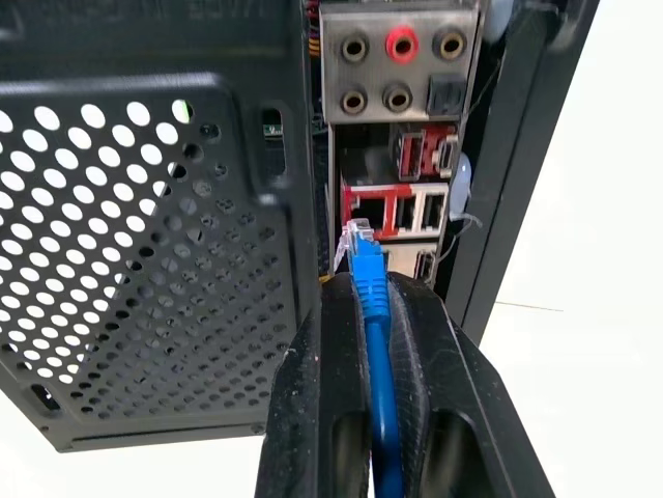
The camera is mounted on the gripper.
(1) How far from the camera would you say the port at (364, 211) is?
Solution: Approximately 126 millimeters.
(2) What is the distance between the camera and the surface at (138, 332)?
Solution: Approximately 145 millimeters.
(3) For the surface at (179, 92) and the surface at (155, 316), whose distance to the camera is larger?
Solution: The surface at (155, 316).
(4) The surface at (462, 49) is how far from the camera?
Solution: Approximately 98 millimeters.
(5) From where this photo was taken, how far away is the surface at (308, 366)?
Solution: Approximately 64 millimeters.
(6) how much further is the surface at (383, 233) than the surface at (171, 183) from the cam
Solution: Approximately 22 millimeters.
